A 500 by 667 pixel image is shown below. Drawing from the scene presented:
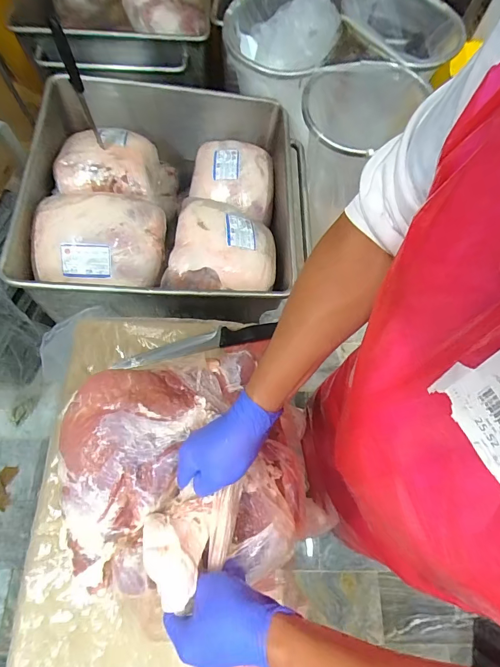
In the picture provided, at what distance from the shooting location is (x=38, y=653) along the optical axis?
1.673ft

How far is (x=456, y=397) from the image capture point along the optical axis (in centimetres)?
20.9

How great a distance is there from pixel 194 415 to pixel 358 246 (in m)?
0.297

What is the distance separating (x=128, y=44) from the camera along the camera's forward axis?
994mm

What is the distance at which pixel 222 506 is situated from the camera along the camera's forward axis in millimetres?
429

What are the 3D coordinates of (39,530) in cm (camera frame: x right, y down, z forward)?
(-32.6, 30.4, 56.6)

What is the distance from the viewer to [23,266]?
0.800m

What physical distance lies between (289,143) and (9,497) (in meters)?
1.450

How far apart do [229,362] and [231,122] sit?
2.750 ft

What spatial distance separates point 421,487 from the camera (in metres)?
0.266

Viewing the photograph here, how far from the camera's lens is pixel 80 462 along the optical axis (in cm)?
44.6

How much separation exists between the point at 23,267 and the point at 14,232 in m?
0.084

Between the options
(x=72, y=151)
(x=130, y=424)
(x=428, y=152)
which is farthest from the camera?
(x=72, y=151)

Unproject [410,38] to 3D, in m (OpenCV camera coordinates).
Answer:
(0.459, -0.844, 1.048)

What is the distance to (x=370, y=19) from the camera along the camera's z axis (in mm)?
1012

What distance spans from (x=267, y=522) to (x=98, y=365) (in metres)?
0.395

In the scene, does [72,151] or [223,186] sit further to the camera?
[223,186]

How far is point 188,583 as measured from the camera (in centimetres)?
37.9

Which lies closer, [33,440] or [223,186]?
[223,186]

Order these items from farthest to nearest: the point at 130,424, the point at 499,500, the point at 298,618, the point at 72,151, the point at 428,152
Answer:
the point at 72,151 → the point at 130,424 → the point at 298,618 → the point at 428,152 → the point at 499,500

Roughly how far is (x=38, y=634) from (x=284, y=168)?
46.62 inches

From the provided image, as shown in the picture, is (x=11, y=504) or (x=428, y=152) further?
(x=11, y=504)

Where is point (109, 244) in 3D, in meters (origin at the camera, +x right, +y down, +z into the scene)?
(-0.327, -0.207, 0.856)
